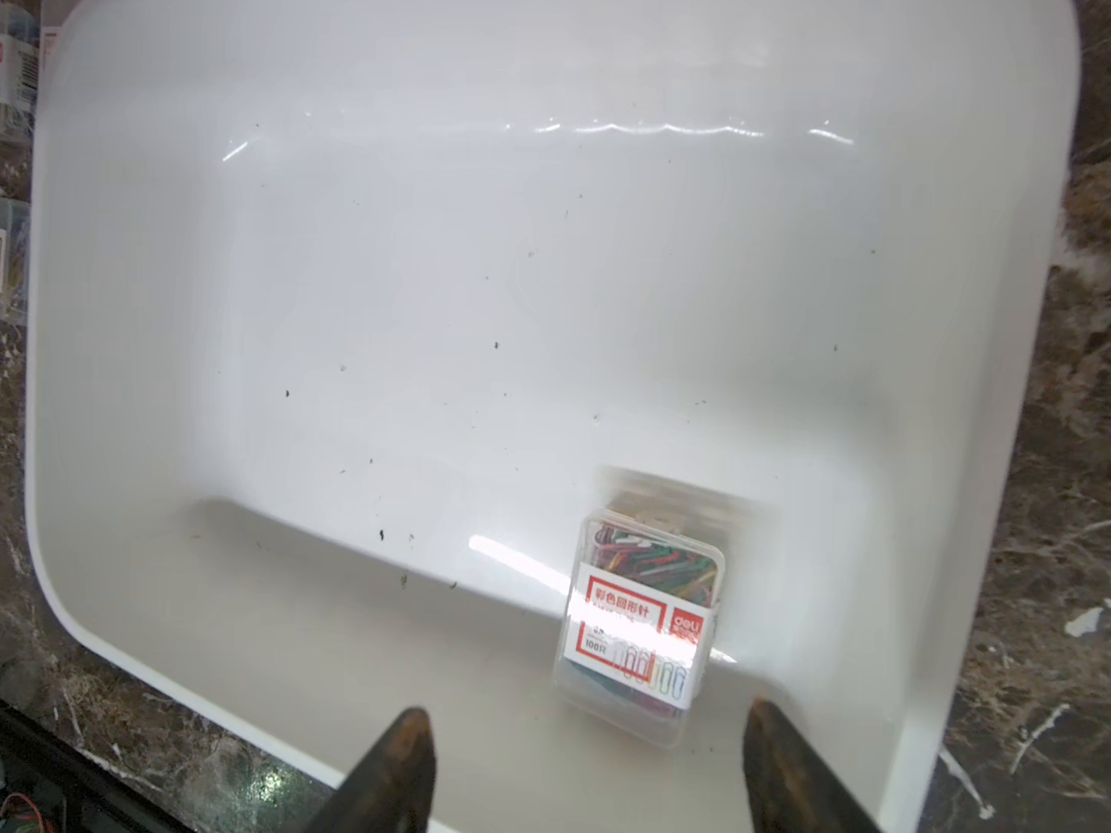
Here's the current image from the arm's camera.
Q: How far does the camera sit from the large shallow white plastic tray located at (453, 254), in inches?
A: 9 inches
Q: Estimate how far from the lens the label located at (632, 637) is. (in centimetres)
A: 18 centimetres
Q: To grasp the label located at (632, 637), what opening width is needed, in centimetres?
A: 5 centimetres
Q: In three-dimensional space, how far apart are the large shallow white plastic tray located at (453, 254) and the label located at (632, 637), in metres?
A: 0.16 metres
